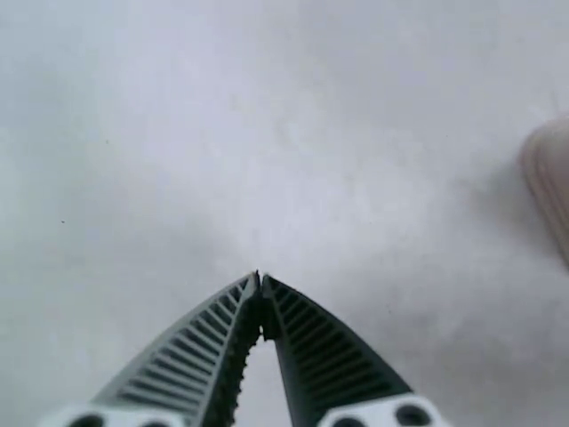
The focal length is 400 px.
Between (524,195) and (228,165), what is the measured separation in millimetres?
108

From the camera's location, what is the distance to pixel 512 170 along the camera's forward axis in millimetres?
146

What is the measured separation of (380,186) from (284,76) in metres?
0.054

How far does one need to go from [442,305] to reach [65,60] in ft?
0.553

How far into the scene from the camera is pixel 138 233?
0.153m

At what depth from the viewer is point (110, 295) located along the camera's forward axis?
0.507ft

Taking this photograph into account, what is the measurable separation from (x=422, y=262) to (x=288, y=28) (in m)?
0.099

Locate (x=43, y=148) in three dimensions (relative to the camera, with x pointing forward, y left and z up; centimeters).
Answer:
(15.6, 8.9, 2.3)

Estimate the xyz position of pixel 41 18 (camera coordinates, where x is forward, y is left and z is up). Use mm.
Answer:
(156, 91, 74)

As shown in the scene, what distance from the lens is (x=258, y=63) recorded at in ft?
0.495

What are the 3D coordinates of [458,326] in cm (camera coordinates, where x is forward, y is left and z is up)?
(14.7, -6.6, -4.3)

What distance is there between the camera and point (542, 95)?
146 millimetres

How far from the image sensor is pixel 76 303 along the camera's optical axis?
15.6 centimetres

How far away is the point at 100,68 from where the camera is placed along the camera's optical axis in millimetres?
155

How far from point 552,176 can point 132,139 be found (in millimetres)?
151

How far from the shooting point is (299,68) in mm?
150

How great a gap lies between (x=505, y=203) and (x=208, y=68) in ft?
0.391

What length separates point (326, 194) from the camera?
0.149 meters
